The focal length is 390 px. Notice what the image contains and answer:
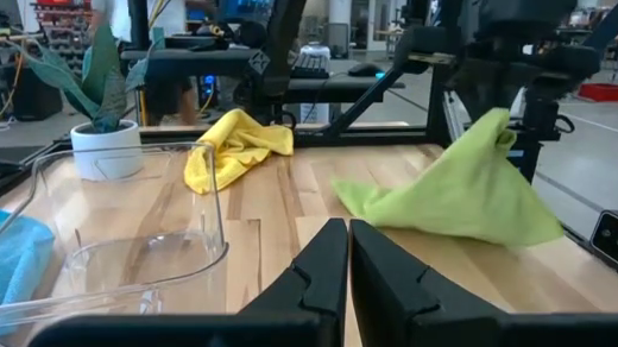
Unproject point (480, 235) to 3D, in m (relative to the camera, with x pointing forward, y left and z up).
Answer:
(0.342, -0.153, -0.056)

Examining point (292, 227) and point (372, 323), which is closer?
point (372, 323)

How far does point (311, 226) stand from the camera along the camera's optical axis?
374mm

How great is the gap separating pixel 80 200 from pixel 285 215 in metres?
0.219

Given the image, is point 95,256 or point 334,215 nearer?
point 95,256

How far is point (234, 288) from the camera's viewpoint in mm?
301

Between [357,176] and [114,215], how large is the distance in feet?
0.874

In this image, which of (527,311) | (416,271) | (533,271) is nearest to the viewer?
(416,271)

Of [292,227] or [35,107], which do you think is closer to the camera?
[292,227]

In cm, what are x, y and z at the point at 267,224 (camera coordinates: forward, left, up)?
(37.7, 4.0, -4.9)

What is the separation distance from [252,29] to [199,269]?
47.5cm

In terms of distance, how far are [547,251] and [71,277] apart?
0.407m

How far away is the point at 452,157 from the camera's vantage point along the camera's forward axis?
1.110ft

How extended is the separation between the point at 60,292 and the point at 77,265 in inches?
1.16

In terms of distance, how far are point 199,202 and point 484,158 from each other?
0.922ft

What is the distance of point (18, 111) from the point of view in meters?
3.043

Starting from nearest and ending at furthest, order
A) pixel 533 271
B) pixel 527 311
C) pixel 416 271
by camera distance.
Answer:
1. pixel 416 271
2. pixel 527 311
3. pixel 533 271

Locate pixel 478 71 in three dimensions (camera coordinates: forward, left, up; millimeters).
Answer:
(369, -164, 99)

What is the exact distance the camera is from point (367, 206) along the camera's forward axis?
397mm

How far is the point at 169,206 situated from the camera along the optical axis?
1.306 ft

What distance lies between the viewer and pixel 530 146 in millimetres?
513

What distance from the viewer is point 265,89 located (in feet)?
2.154

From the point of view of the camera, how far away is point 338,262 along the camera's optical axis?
7.7cm
